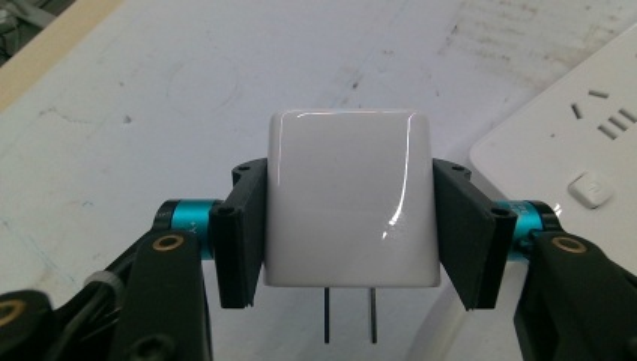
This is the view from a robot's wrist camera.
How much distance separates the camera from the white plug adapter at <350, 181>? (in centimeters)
8.1
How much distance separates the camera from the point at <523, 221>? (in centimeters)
7.0
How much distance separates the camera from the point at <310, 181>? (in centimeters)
8.2
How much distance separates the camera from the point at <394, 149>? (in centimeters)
8.3
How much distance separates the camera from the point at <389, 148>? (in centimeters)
8.3
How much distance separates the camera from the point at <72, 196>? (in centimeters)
19.6
